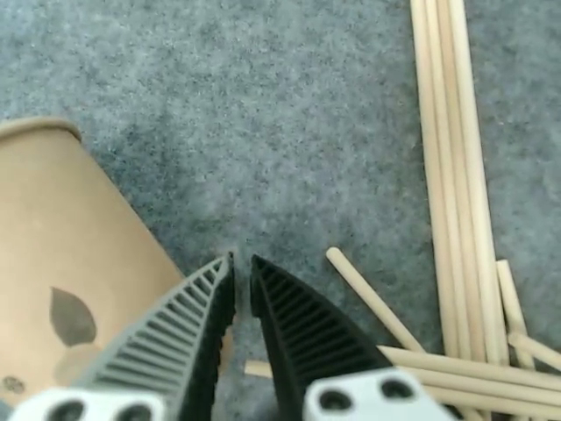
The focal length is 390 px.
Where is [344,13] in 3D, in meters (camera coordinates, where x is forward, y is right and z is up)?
(0.169, 0.028, 0.084)

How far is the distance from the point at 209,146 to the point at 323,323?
0.304 ft

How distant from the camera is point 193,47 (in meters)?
0.16

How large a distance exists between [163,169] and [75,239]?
0.06 m

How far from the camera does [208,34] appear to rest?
165 mm

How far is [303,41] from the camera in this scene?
0.548 ft

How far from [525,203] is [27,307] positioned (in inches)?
7.18

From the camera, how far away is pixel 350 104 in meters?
0.17

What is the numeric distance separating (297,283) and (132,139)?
0.09 meters

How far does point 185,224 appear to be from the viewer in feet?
0.52

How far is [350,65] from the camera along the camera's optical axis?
0.550 ft

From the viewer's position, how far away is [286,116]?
0.16 m

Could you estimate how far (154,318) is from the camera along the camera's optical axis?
9.6cm

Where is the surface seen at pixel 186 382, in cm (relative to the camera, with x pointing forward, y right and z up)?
(8.0, -1.9, -3.4)

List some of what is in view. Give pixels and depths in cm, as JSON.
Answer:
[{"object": "cup", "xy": [61, 254], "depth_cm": 9.9}]
